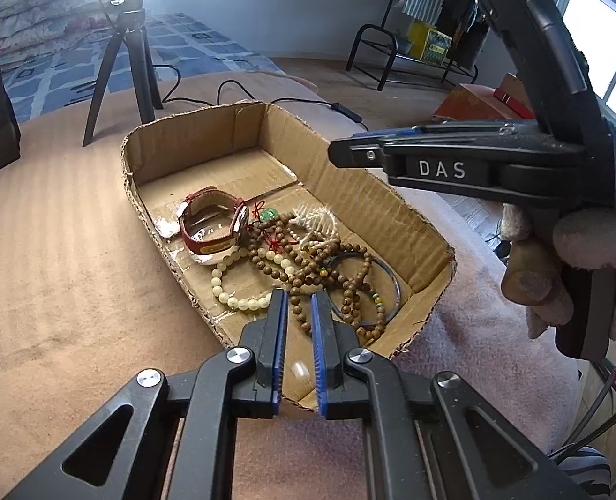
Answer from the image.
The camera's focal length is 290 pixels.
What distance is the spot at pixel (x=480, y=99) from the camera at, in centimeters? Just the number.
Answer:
117.2
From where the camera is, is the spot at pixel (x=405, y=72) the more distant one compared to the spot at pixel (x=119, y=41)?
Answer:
Yes
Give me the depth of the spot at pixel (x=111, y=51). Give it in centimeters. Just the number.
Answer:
20.7
